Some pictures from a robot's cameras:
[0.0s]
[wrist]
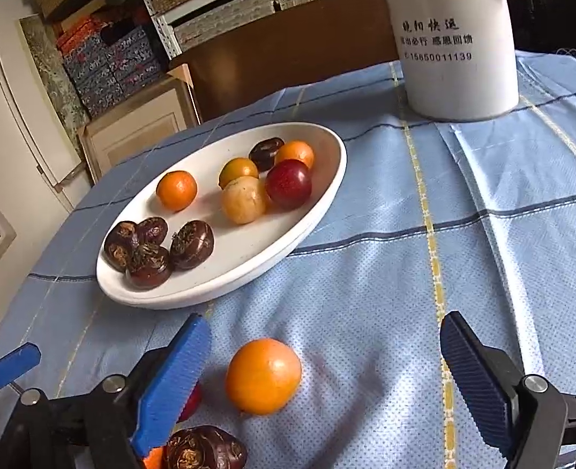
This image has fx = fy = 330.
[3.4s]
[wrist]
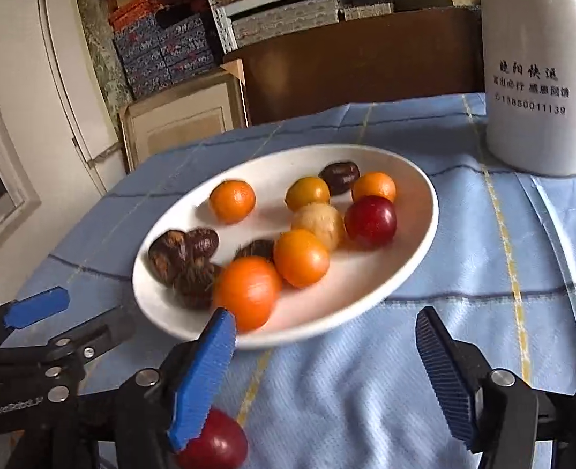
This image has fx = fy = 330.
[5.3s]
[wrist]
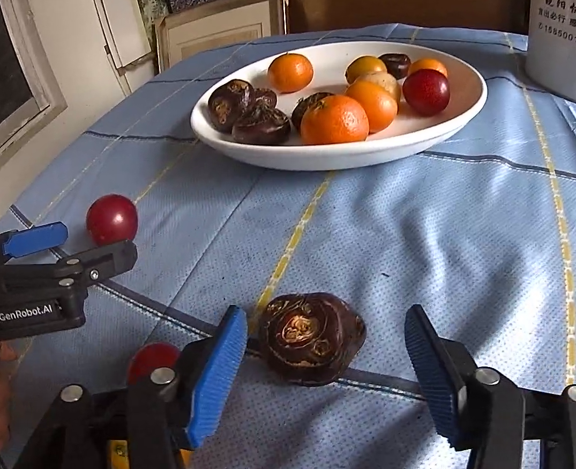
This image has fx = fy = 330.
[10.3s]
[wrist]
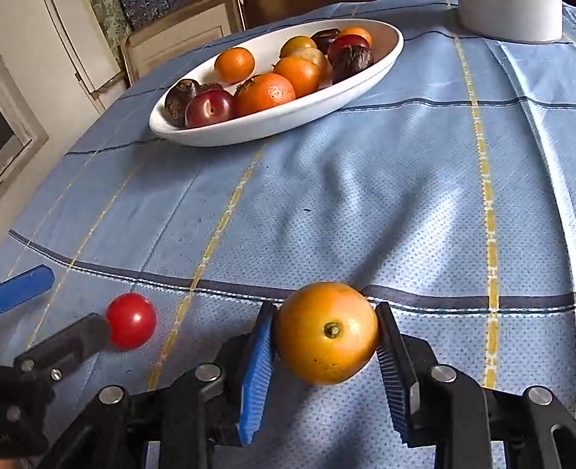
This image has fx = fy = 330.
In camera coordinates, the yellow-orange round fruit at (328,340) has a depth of 9.7 centimeters.
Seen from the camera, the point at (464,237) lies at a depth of 14.1 centimeters.
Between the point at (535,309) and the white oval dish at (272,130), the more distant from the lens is the white oval dish at (272,130).
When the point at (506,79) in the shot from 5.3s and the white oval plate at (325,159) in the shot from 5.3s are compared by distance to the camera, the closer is the white oval plate at (325,159) in the shot from 5.3s.
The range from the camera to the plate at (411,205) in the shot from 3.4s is 24.6 centimeters.
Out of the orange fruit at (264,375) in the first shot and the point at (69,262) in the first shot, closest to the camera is the orange fruit at (264,375) in the first shot.
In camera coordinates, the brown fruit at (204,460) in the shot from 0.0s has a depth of 13.0 centimeters.
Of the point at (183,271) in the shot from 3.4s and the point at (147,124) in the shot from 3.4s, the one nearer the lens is the point at (183,271) in the shot from 3.4s.
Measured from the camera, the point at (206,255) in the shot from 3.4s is 28.0 centimeters away.
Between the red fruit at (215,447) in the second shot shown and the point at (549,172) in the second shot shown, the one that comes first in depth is the red fruit at (215,447) in the second shot shown.
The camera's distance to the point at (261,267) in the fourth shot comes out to 17.3 centimeters.
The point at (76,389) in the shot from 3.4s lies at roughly 9.9 centimeters from the camera.
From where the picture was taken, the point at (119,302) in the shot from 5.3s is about 18.8 centimeters away.
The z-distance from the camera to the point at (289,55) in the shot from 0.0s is 101.0 centimeters.
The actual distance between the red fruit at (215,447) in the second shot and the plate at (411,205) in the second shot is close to 21.5 centimeters.
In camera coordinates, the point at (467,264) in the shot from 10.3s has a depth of 13.3 centimeters.
